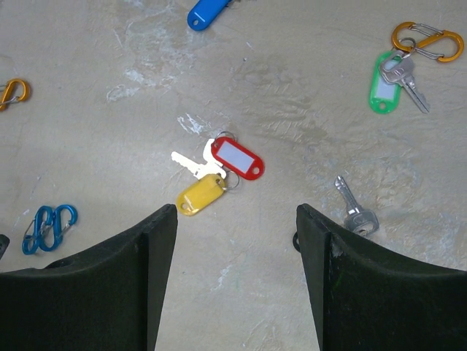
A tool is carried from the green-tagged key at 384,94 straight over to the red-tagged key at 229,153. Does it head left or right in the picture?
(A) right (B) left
B
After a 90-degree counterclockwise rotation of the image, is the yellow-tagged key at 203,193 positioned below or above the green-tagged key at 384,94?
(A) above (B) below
B
